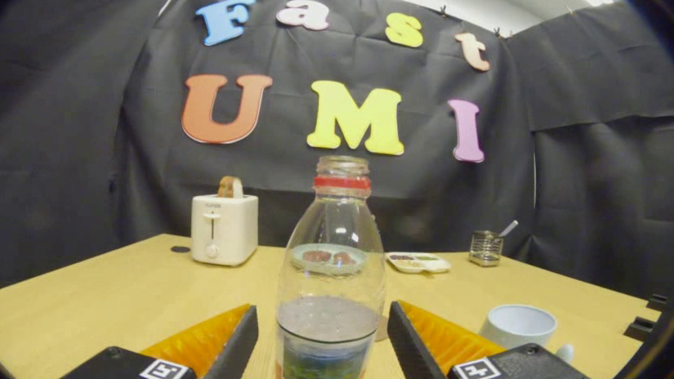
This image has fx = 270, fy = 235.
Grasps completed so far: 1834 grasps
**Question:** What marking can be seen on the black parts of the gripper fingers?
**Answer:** Black and white square patterns

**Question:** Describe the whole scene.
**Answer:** A gripper with orange pads reaches toward a clear bottle on a light wooden table. A white toaster, a white cup and a few other items sit around it. Behind the table hangs a dark cloth with colorful letters on it.

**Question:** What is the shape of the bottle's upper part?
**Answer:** Tapered, with a narrow round neck

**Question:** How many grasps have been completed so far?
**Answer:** 1834 grasps

**Question:** Distance between the table at x=117, y=303 and the cup at x=519, y=326 please
**Answer:** Roughly 48.4 cm

**Question:** Find the distance between the toaster at x=224, y=229 and the camera.
**Answer:** Roughly 50.6 cm

**Question:** Estimate the camera's range to the table at x=117, y=303.
**Answer:** Roughly 24.7 cm

